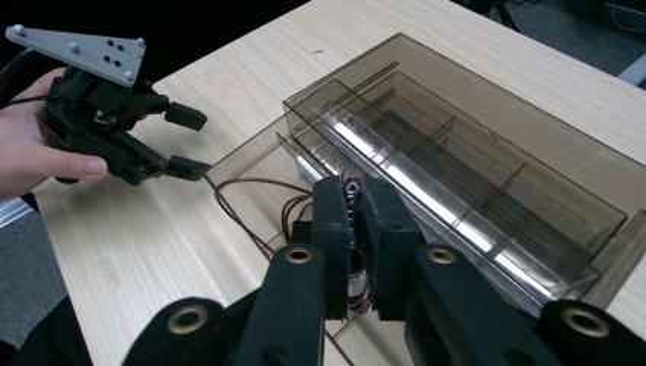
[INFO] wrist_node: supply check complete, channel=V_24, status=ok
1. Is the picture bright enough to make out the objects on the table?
Yes, bright enough.
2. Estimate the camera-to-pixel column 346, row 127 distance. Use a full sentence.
Pixel column 346, row 127 sits 10.8 inches from the camera.
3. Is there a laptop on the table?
No, there isn't.
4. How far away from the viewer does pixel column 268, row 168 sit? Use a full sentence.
The estimated depth of pixel column 268, row 168 from the camera is 14.1 inches.
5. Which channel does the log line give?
The log line gives the channel as V_24.
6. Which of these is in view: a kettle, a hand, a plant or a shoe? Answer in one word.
Hand
